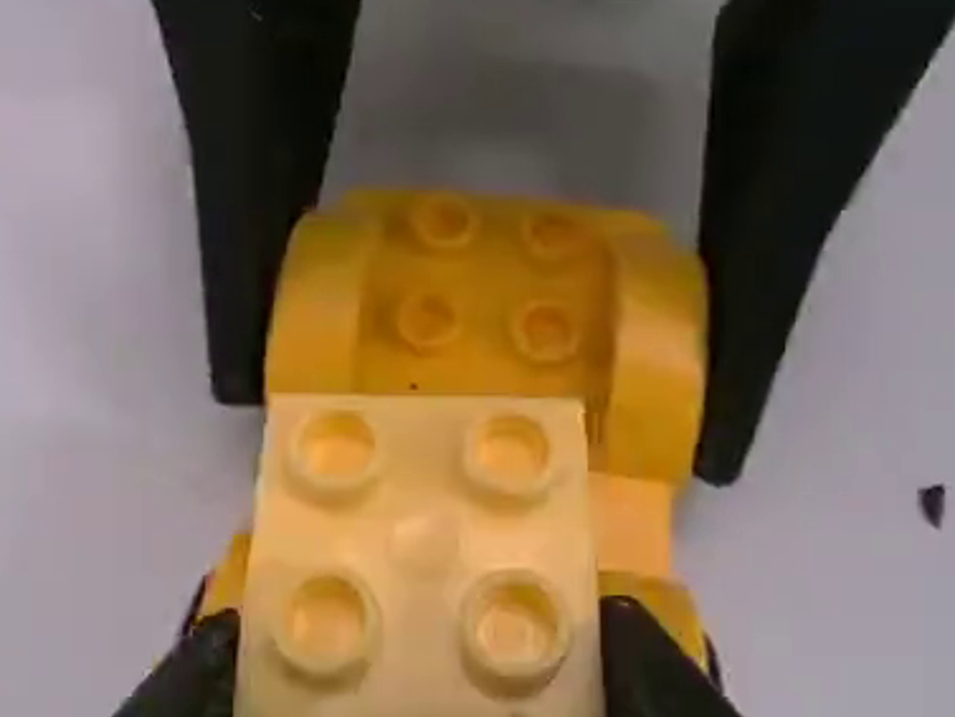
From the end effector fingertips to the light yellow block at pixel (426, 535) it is 1.3 centimetres.
